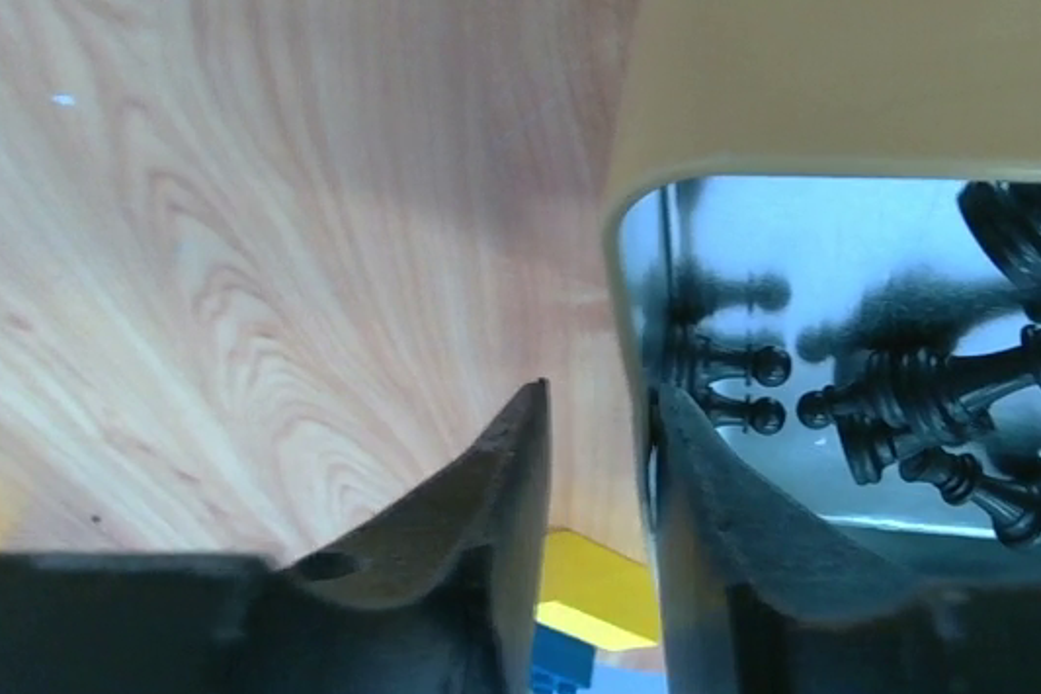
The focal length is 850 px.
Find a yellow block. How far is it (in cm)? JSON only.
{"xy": [598, 603], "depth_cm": 28.3}
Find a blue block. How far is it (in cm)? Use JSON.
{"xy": [563, 659], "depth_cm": 39.8}
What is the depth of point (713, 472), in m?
0.102
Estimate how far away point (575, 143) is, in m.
0.141
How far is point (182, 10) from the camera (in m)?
0.129
